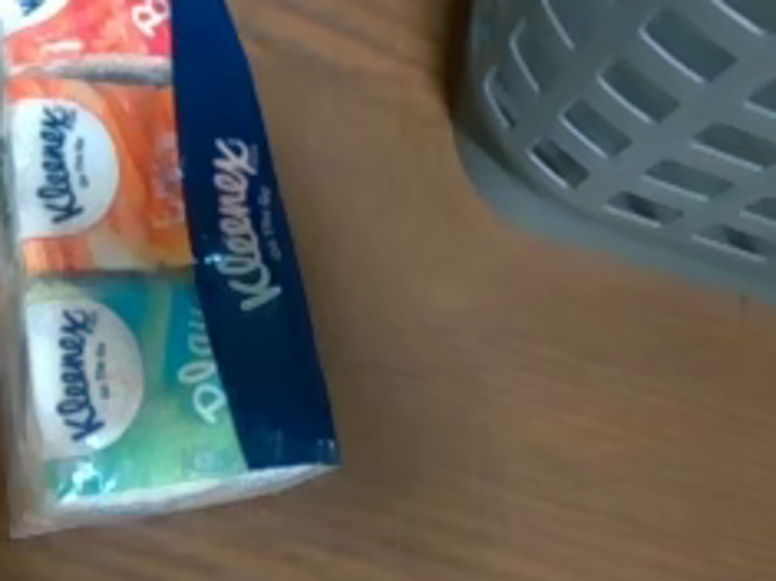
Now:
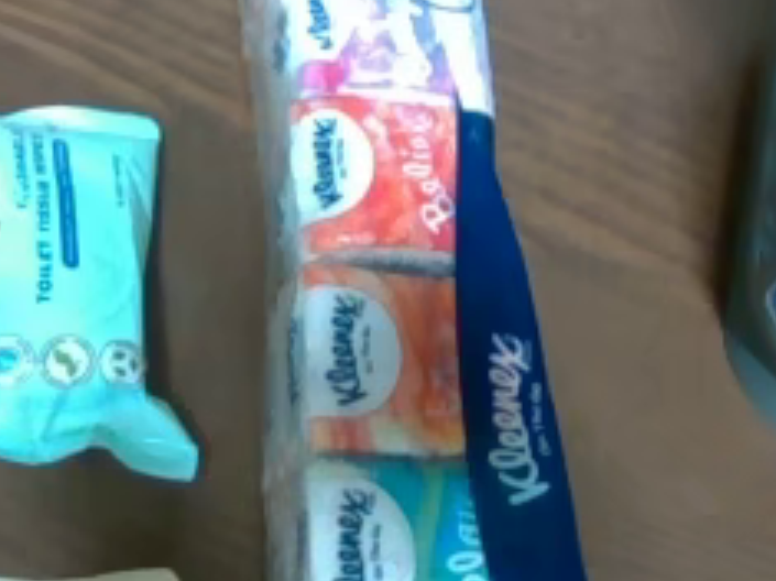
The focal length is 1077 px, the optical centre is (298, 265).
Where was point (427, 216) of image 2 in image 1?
[140, 18]
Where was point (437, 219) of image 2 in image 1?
[151, 22]
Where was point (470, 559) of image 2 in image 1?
[202, 369]
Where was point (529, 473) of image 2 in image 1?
[260, 278]
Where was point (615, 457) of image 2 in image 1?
[361, 263]
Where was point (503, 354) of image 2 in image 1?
[228, 159]
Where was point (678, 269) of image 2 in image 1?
[414, 71]
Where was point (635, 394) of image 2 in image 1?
[378, 200]
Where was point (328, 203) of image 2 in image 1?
[30, 9]
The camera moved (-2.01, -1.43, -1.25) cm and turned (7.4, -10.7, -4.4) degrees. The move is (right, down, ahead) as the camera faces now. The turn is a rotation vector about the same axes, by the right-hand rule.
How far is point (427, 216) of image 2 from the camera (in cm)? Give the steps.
Same point in image 1: (140, 18)
Lens distortion: small
Without the rotation = (140, 18) rotated by (-7.4, 10.7, 4.4) degrees = (357, 159)
Disparity in x = 357 - 427 = -70 px
Pixels from centre = 357 - 298 = 59 px
Depth = (focal length * move right - pixels from centre * move ahead) / disparity = (1077 * (-2.01) - 59 * (-1.25)) / (-70) = (-2164.77 - (-73.75)) / (-70) = -2091.02 / (-70) = 29.9 cm
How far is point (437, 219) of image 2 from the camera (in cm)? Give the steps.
Same point in image 1: (151, 22)
Lens distortion: small
Without the rotation = (151, 22) rotated by (-7.4, 10.7, 4.4) degrees = (367, 164)
Disparity in x = 367 - 437 = -70 px
Pixels from centre = 367 - 298 = 69 px
Depth = (focal length * move right - pixels from centre * move ahead) / disparity = (1077 * (-2.01) - 69 * (-1.25)) / (-70) = (-2164.77 - (-86.25)) / (-70) = -2078.52 / (-70) = 29.7 cm
